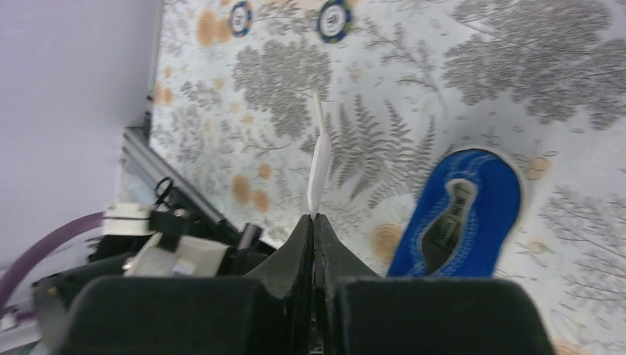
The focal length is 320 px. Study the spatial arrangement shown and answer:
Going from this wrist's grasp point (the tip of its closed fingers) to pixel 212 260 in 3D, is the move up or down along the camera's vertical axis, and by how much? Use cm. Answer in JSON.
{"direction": "down", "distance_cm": 3.9}

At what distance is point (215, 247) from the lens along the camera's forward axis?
238 mm

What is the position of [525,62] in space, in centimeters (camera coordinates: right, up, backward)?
(14.0, 7.9, -21.1)

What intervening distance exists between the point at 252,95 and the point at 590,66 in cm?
31.3

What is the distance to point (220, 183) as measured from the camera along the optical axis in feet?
1.48

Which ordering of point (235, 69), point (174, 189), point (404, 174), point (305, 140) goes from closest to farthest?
point (404, 174), point (305, 140), point (235, 69), point (174, 189)

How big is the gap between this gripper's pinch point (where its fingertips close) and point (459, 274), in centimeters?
11.2

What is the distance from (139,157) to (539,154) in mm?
629

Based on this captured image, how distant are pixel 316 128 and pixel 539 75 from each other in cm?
19.1

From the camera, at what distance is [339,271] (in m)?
0.08

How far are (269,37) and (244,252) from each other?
10.20 inches

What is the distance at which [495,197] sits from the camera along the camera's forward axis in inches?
7.40

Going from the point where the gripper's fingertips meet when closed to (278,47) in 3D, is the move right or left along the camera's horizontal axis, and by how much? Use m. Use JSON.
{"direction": "left", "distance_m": 0.040}

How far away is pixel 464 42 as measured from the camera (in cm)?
23.3

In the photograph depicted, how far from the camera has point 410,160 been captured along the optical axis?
0.27 m

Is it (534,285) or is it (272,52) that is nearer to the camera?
(534,285)

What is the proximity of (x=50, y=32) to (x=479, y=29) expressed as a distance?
588mm

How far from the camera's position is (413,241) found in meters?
0.22

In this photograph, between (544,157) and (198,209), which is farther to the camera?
(198,209)

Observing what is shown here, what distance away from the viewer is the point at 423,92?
0.841 feet

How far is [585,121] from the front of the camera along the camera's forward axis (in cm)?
19.6

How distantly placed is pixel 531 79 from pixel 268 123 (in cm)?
25.7

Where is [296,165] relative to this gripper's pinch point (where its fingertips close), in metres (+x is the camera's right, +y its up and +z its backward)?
(-0.021, 0.036, -0.205)

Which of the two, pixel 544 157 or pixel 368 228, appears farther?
pixel 368 228

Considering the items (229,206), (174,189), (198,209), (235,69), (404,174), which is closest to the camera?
(404,174)

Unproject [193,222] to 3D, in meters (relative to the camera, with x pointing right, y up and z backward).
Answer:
(-0.183, -0.063, -0.476)

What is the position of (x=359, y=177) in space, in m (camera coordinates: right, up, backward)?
(0.042, 0.003, -0.304)
